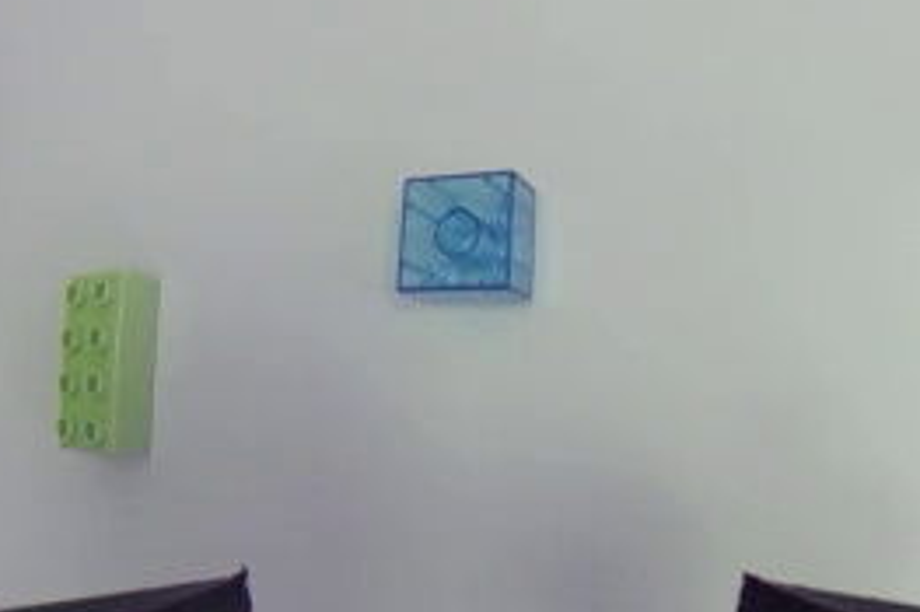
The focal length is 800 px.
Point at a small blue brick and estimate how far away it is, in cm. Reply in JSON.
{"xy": [463, 232], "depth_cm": 20.2}
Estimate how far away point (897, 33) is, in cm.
18.3
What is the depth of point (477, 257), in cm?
20.0
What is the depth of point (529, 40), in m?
0.220
